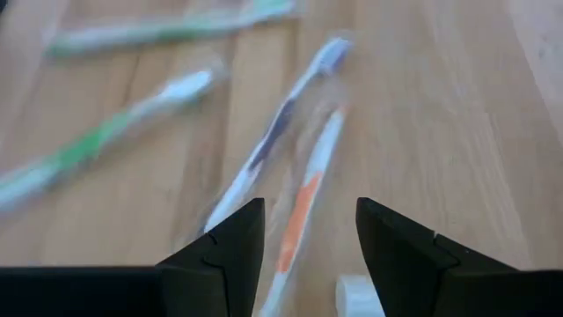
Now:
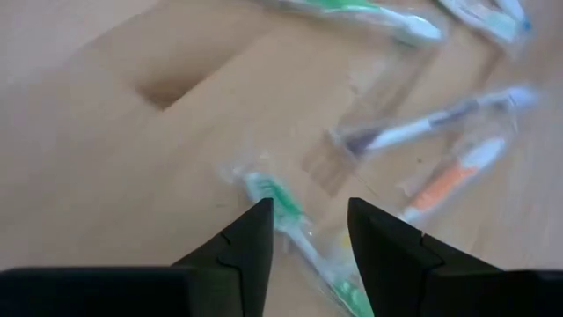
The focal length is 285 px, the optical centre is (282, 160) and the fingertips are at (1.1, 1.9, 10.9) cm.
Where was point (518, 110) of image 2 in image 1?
[337, 67]
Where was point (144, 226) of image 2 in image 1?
out of view
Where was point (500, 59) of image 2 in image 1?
[299, 27]
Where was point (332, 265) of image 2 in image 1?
out of view
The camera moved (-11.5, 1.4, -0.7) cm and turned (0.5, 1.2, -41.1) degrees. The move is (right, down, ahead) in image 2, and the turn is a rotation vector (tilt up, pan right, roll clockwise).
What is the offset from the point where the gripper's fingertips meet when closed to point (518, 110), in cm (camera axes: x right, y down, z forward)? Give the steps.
Same point in image 1: (337, 67)
Lens distortion: small
Corrected for the turn = (337, 67) rotated by (-0.5, -1.2, 41.1) degrees = (377, 127)
Disparity in x = 377 − 518 = -141 px
Pixels from centre = 377 − 282 = 95 px
Depth = (focal length × move right − pixels from centre × move ahead) ÷ disparity = (285 × (-11.5) − 95 × (-0.7)) ÷ (-141) = (-3277.5 − (-66.5)) ÷ (-141) = -3211 ÷ (-141) = 22.8 cm
Right of the camera ≈ 19.1 cm
Down from the camera ≈ -4.0 cm
From the fingertips = (right, down, depth) − fingertips = (19.1, -4.0, 22.8) − (1.1, 1.9, 10.9) = (18.0, -5.9, 11.9) cm
Would the fingertips close on that exact spot? no
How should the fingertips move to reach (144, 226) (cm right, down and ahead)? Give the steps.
Same point in image 1: out of view, so can't triangulate
Estimated depth ≈ 12.1 cm
Right of the camera = (x − centre x) × depth ÷ focal length = (144 − 282) × 12.1 ÷ 285 = -5.9 cm
Down from the camera = (y − centre y) × depth ÷ focal length = (226 − 160) × 12.1 ÷ 285 = 2.8 cm
From the fingertips = (right, down, depth) − fingertips = (-5.9, 2.8, 12.1) − (1.1, 1.9, 10.9) = (-7.0, 0.9, 1.2) cm
Would the fingertips close on that exact spot? no
